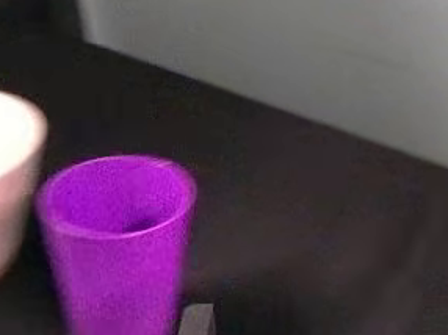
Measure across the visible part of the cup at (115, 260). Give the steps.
True size ≈ 5.7 cm
Endpoints: (54, 275), (185, 244)
Size in the image = √((185 - 54)² + (275 - 244)²) = 135 px
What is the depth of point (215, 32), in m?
0.945
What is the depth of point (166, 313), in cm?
29.9
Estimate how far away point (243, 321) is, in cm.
33.5
